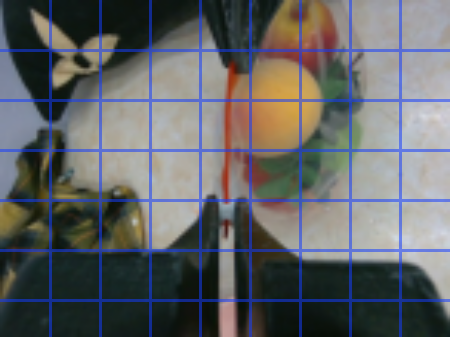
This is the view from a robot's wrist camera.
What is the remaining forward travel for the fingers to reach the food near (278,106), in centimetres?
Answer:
Approx. 7.6 cm.
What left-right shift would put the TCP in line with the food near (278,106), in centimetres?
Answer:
3.3 cm right.
